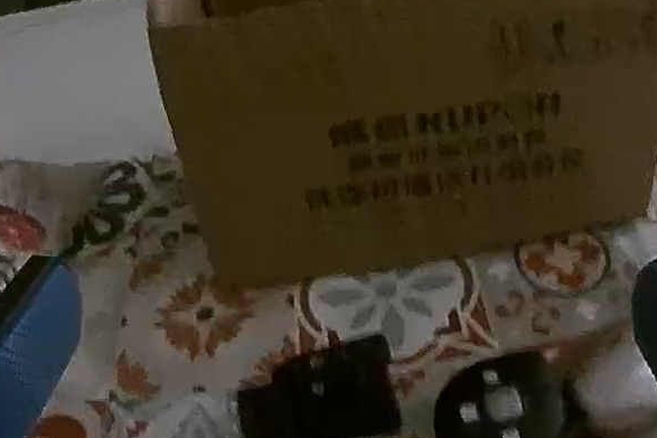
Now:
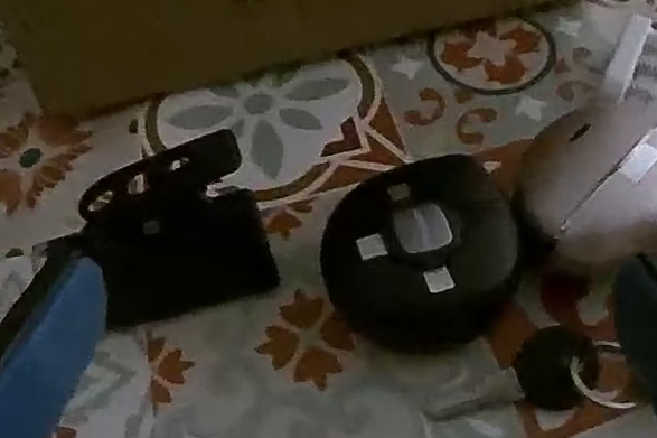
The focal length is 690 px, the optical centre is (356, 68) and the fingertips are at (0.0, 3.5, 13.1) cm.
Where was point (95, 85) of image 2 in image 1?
[264, 269]
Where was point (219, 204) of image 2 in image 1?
[367, 378]
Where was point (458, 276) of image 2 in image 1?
[524, 436]
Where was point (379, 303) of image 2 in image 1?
out of view
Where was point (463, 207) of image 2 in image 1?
[532, 391]
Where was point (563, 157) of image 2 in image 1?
[602, 357]
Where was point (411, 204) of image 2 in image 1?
[497, 386]
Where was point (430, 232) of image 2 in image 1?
[508, 405]
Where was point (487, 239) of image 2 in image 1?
[545, 411]
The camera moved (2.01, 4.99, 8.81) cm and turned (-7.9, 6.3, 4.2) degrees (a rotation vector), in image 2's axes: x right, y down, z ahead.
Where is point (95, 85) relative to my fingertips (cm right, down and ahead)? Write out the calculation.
Match in image 1: (264, 269)
Lens distortion: too large to triangulate
Depth by eye ≈ 24.0 cm
Right of the camera ≈ -9.5 cm
Down from the camera ≈ 0.6 cm
From the fingertips = (right, down, depth) − fingertips = (-9.5, 0.6, 24.0) − (0.0, 3.5, 13.1) = (-9.5, -2.9, 10.9) cm
Would the fingertips close on that exact spot? no
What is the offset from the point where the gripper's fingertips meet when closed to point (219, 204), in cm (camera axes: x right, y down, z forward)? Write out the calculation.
Match in image 1: (367, 378)
Lens distortion: large, but it mostly cancels out here
Without the rotation = (367, 378) rotated by (7.9, -6.3, -4.2) degrees = (311, 271)
Shift in x = 311 − 219 = 92 px
Pixels from centre = 311 − 356 = -45 px
Depth = (focal length × move right − pixels from centre × move ahead) ÷ shift = (690 × 2.01 − (-45) × 8.81) ÷ 92 = (1386.9 − (-396.45)) ÷ 92 = 1783.35 ÷ 92 = 19.4 cm
Right of the camera = (x − centre x) × depth ÷ focal length = (219 − 356) × 19.4 ÷ 690 = -3.9 cm
Down from the camera = (y − centre y) × depth ÷ focal length = (204 − 68) × 19.4 ÷ 690 = 3.8 cm
From the fingertips = (right, down, depth) − fingertips = (-3.9, 3.8, 19.4) − (0.0, 3.5, 13.1) = (-3.9, 0.3, 6.3) cm
Would the fingertips close on that exact spot? no
